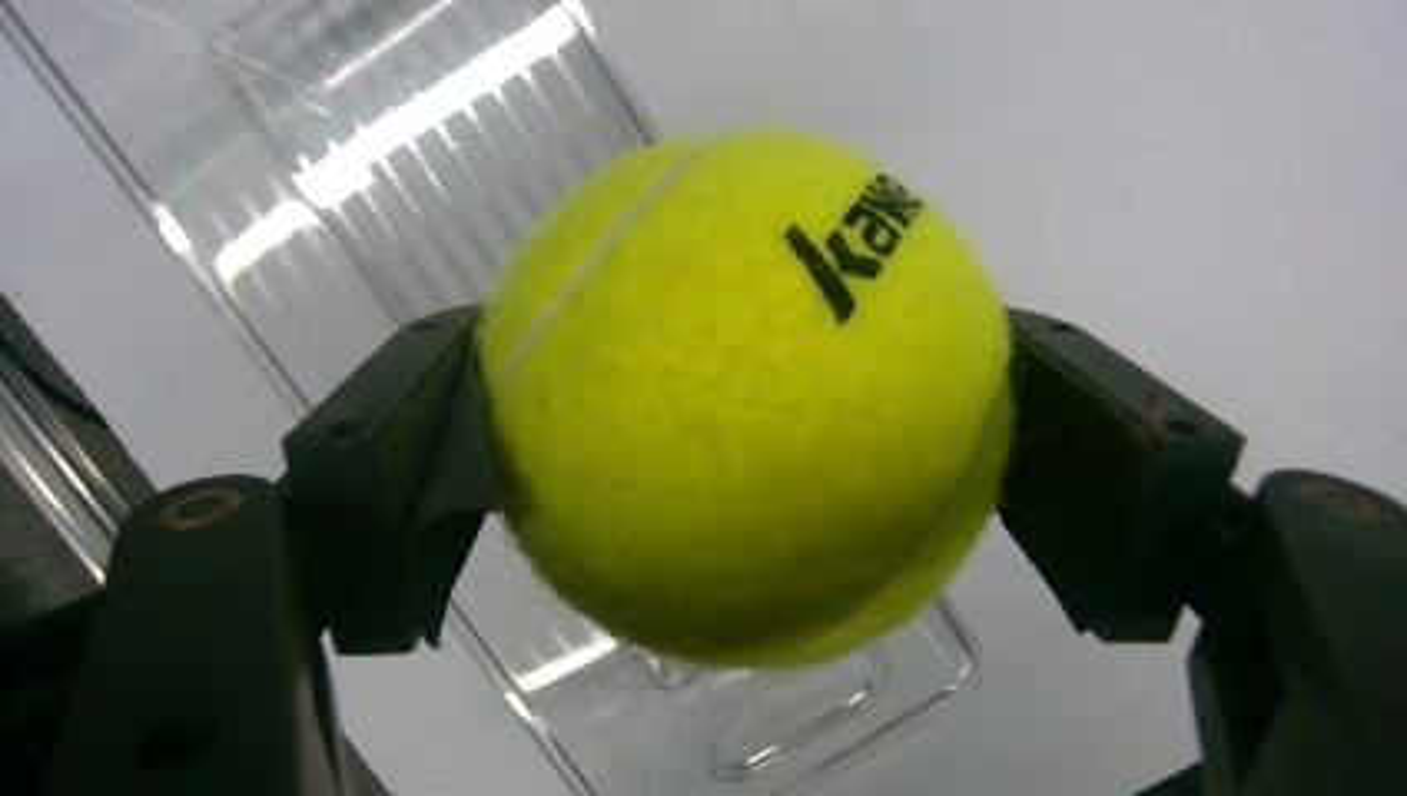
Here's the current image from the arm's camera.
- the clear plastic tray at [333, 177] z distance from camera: 21.9 centimetres
